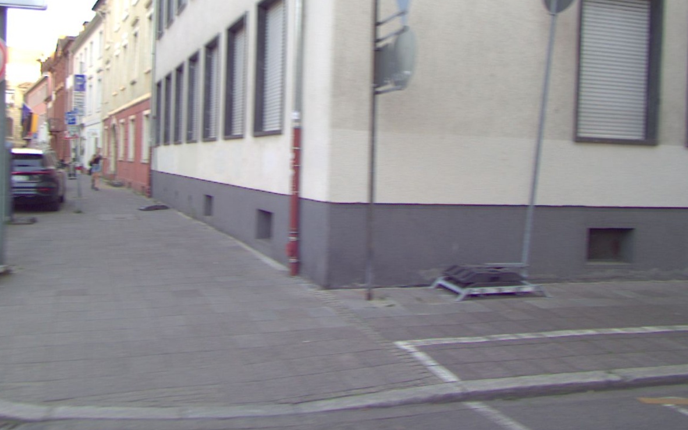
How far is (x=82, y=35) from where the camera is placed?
134 feet

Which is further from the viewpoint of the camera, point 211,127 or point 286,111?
point 211,127

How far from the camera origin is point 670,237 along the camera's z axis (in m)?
8.49

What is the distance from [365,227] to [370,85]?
4.89ft

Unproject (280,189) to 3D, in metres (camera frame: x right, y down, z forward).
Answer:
(-0.89, -0.34, 7.84)

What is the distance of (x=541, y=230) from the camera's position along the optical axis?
7.67 meters

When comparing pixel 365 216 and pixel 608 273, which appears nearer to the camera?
pixel 365 216

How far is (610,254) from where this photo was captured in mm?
8143

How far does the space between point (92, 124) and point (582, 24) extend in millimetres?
35604

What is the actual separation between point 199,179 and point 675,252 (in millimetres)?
8620

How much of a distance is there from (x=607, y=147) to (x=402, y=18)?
3.85 meters

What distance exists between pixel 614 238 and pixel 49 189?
1246cm

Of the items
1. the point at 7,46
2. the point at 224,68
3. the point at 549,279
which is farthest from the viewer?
the point at 224,68

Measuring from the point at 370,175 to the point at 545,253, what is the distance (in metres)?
2.68

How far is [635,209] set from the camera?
27.1ft

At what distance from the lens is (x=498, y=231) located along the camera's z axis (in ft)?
24.6

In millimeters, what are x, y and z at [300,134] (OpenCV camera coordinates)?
(-564, -976, 7160)

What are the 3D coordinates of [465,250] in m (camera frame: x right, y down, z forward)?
(1.43, 0.40, 7.25)

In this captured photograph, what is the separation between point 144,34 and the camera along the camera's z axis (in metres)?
20.5

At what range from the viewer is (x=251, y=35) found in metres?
8.94

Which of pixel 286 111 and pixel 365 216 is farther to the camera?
pixel 286 111

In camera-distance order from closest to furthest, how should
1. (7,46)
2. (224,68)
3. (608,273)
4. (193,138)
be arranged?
(7,46), (608,273), (224,68), (193,138)

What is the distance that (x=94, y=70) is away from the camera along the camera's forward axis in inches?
1434
